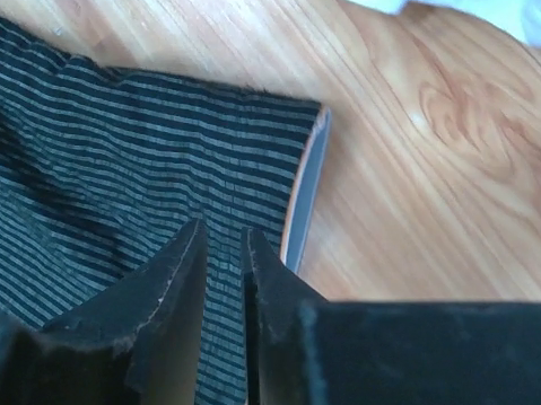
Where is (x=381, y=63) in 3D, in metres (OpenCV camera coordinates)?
(0.041, -0.052, 0.182)

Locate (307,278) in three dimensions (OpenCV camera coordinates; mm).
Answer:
(16, 32, 211)

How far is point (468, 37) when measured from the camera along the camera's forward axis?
0.566 ft

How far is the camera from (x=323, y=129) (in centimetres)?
18.2

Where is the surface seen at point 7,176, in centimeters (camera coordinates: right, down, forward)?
(-12.0, -1.2, 21.3)

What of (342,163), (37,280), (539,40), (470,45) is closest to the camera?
(539,40)

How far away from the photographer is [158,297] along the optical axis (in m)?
0.088

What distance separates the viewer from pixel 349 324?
35 mm

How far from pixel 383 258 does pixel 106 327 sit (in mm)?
148

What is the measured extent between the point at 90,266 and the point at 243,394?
9.0cm

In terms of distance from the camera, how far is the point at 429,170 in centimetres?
18.8

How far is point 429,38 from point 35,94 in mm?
161

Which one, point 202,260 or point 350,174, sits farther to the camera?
point 350,174

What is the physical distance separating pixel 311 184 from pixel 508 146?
0.237 ft

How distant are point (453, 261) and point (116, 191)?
0.468 feet

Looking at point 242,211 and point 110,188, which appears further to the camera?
point 110,188

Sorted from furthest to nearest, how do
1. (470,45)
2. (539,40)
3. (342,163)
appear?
(342,163) > (470,45) > (539,40)

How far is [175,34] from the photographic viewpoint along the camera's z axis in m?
0.199

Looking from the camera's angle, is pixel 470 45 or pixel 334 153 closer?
pixel 470 45

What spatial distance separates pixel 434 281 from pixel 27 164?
18.5cm

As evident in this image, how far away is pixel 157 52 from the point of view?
0.667 feet

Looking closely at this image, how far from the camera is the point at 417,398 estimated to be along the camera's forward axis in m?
0.032

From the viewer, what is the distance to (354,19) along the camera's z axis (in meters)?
0.180
